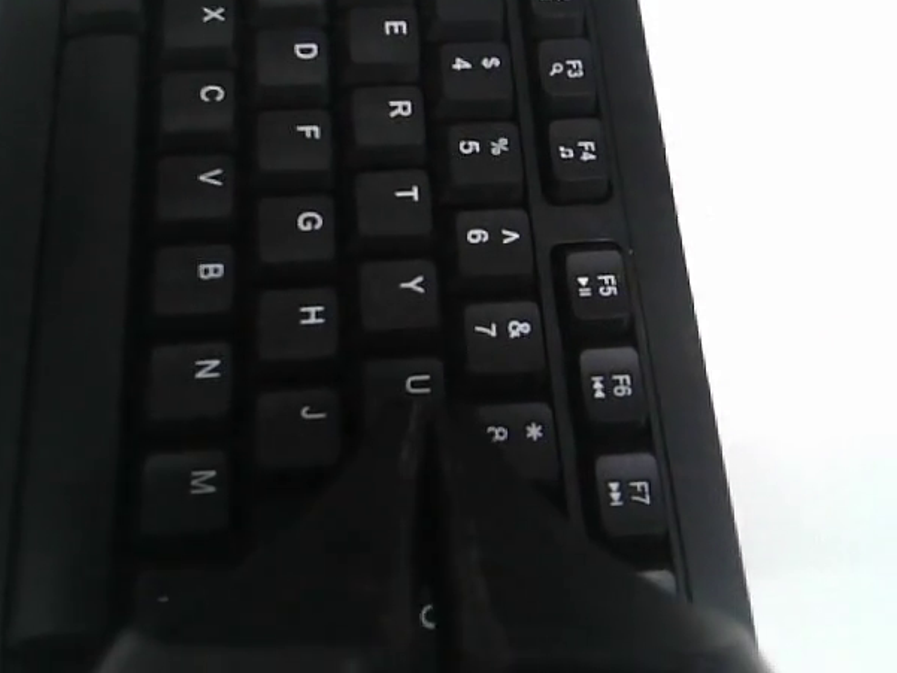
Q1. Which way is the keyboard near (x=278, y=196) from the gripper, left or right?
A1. Left

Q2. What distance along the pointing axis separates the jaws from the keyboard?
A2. 0.041 metres

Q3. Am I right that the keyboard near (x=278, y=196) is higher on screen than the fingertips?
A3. Yes

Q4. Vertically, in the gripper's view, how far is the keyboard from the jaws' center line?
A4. Up: 0.039 metres

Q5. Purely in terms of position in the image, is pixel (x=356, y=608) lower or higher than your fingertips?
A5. Lower

